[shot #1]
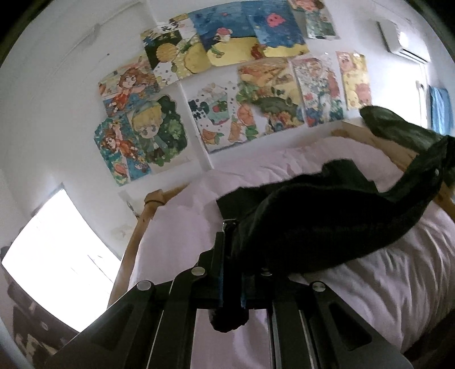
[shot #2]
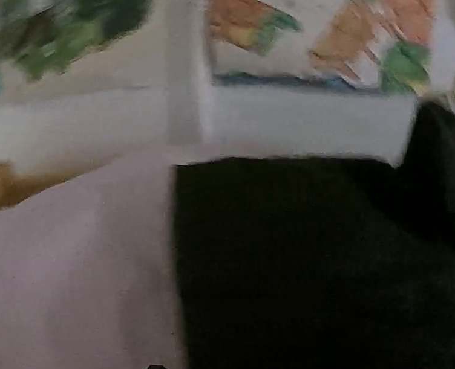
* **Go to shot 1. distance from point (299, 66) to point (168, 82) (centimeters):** 63.6
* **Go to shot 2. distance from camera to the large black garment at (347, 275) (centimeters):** 20.8
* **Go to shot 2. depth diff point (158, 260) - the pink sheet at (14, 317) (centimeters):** 5.4
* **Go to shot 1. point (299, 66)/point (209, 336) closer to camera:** point (209, 336)
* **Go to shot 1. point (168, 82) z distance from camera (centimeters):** 62.7
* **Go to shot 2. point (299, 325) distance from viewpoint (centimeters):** 18.6
